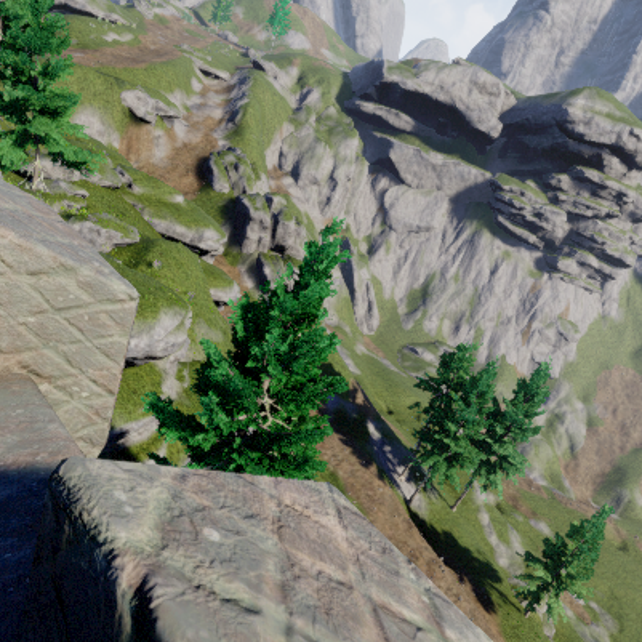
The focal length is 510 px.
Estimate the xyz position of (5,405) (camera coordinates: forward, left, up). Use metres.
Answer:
(2.53, 1.52, -0.42)

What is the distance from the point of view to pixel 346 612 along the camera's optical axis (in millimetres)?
1257

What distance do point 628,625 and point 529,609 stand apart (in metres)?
18.9

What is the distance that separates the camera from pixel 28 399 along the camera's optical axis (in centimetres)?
263

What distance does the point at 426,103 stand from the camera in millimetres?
79890

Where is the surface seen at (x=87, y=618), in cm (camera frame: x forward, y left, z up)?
(103, 48, -61)

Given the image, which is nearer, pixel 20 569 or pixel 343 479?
pixel 20 569

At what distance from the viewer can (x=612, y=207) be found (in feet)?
254

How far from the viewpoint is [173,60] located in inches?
2679

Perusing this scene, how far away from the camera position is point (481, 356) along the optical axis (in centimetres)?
7630

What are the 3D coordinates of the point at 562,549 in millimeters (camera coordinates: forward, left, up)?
(32819, -16274, -15397)

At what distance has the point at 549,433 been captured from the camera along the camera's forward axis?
2862 inches

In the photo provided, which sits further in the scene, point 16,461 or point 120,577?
point 16,461

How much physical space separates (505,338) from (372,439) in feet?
142

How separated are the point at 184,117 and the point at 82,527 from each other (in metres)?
68.0

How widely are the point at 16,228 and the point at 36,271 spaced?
216mm

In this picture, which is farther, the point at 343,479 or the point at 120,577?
the point at 343,479

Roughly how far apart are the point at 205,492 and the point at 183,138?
6334 cm

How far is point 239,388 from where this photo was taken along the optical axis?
445 inches

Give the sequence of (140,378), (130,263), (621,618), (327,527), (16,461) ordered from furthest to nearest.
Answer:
(621,618) → (130,263) → (140,378) → (16,461) → (327,527)

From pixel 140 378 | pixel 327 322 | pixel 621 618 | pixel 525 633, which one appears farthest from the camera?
pixel 327 322

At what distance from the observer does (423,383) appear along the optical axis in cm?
3780

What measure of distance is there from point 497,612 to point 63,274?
3956 cm
